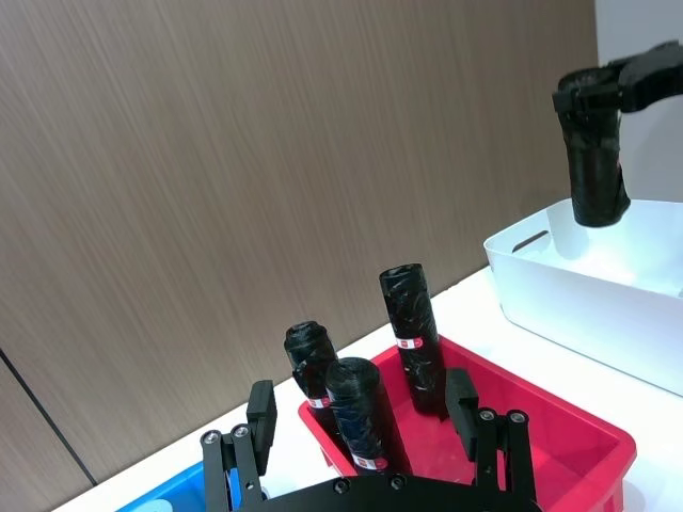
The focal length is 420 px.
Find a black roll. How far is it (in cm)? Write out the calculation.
Position in the image: (361, 405)
Edges: (339, 427), (392, 410)
Size in pixels = √((392 − 339)² + (427 − 410)²) = 56 px
True size ≈ 4.1 cm
Depth = focal length × true size ÷ size in pixels = 420 × 4.1 ÷ 56 = 30.7 cm
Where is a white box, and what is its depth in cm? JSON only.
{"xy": [599, 290], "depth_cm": 41.1}
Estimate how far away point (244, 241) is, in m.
0.55
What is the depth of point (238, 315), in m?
0.56
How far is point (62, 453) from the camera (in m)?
0.49
